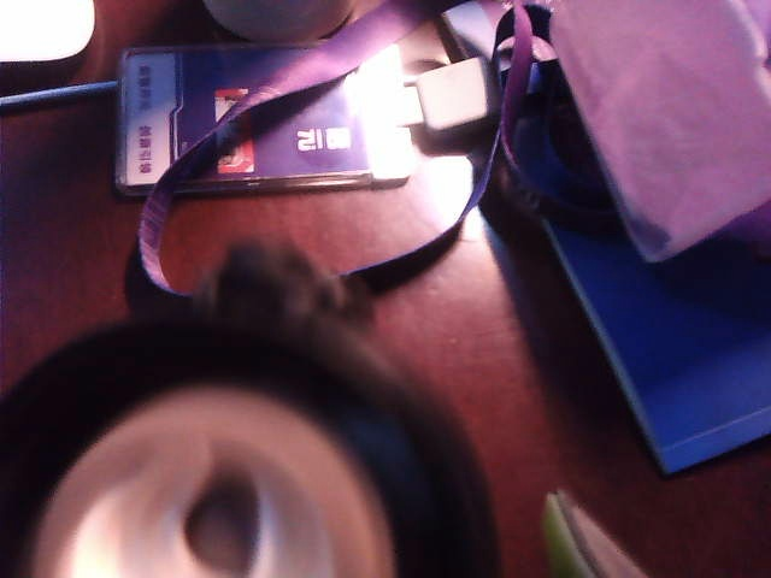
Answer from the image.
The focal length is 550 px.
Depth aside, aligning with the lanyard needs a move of 15 millimeters left and 49 millimeters up.
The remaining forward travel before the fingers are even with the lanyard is 166 millimeters.
